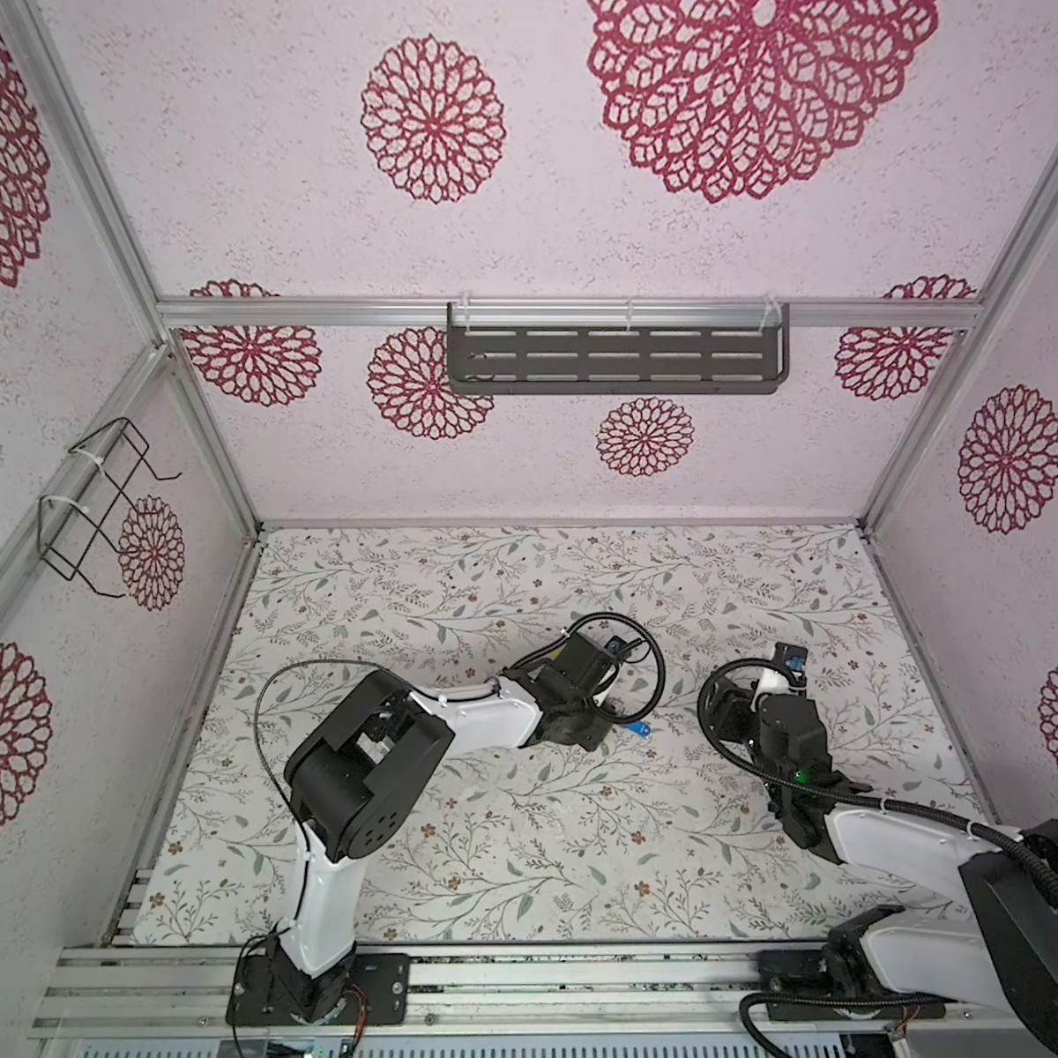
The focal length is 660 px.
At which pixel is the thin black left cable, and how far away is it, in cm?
(286, 676), 102.9 cm
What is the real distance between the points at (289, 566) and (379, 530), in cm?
17.4
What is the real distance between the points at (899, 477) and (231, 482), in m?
1.198
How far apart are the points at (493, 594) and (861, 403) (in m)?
0.696
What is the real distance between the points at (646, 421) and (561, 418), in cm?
14.8
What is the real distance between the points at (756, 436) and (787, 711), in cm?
61.3
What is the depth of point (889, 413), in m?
1.111
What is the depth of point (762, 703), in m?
0.714
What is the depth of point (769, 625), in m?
1.099
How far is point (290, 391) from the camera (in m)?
1.064
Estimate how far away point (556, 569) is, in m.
1.167
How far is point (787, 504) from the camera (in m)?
1.270
